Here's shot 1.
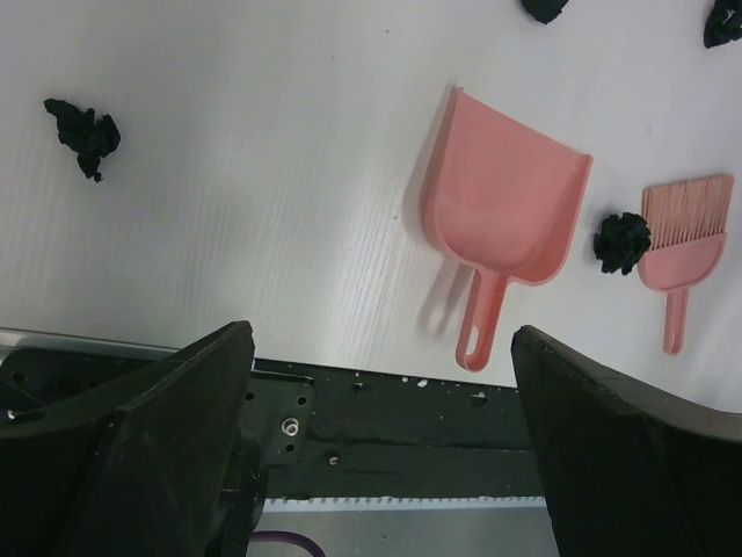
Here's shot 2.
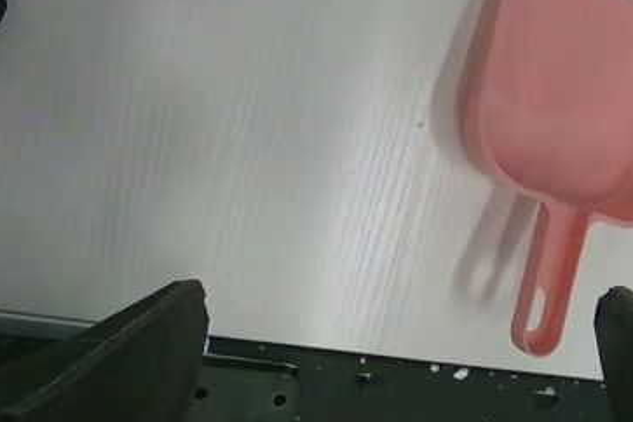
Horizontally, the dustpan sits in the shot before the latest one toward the right.
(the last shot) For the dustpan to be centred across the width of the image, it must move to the left.
